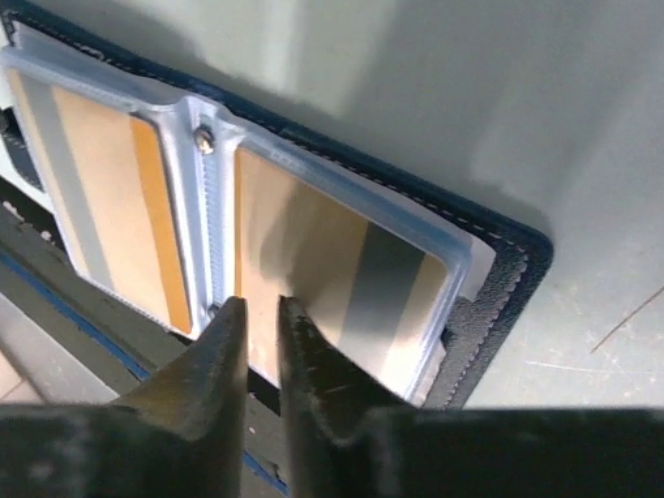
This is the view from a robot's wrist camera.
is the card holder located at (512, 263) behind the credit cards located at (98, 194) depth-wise nope
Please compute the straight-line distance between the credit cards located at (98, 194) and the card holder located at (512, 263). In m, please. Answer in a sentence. The actual distance between the credit cards located at (98, 194) and the card holder located at (512, 263) is close to 0.114 meters.
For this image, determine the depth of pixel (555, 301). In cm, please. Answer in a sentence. Looking through the camera, pixel (555, 301) is about 11.1 centimeters away.
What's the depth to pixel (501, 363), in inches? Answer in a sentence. From the viewpoint of this photo, pixel (501, 363) is 5.1 inches away.
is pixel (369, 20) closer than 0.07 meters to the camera nope
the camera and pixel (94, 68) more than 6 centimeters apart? yep
